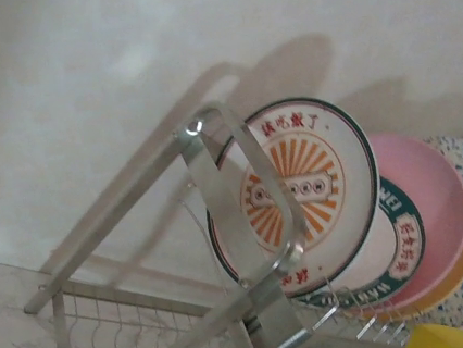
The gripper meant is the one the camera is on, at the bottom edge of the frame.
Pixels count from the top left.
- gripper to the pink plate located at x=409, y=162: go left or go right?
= right
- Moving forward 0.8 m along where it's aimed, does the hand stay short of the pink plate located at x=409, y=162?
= No.
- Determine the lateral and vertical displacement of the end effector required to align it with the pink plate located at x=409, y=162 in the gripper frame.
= Right: 0.228 m, down: 0.102 m.
